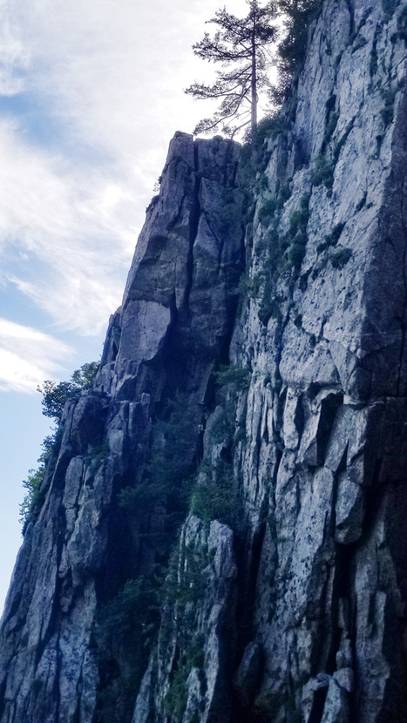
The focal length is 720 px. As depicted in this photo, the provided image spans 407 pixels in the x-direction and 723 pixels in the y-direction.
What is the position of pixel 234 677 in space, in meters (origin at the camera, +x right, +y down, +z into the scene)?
(1.09, 11.35, 26.71)

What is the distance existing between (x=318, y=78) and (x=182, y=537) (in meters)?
24.4

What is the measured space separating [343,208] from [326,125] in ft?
22.8

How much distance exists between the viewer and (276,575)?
27.8 m

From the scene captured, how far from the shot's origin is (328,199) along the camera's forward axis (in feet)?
104

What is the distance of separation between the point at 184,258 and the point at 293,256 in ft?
37.2

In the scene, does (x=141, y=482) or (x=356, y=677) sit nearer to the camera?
(x=356, y=677)

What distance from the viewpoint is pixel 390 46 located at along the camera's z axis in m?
31.0

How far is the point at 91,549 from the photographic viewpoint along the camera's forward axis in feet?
118

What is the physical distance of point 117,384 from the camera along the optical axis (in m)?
41.1

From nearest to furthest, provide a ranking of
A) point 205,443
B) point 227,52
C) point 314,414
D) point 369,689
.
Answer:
point 369,689, point 314,414, point 205,443, point 227,52

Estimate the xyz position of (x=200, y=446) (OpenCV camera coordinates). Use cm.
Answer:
(-15, 454, 3906)

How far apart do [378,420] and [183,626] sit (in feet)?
40.1

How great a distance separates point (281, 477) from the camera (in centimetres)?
2935

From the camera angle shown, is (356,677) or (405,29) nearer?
(356,677)

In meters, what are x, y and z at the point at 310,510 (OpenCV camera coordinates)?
(3.93, 5.44, 26.94)

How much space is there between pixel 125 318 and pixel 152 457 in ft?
29.7

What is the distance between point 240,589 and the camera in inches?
1136

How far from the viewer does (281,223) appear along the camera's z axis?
36.2m

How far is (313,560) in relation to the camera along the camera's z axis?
1017 inches

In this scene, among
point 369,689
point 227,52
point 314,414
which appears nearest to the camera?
point 369,689

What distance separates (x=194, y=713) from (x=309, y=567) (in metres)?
6.74

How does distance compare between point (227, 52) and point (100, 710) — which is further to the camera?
point (227, 52)
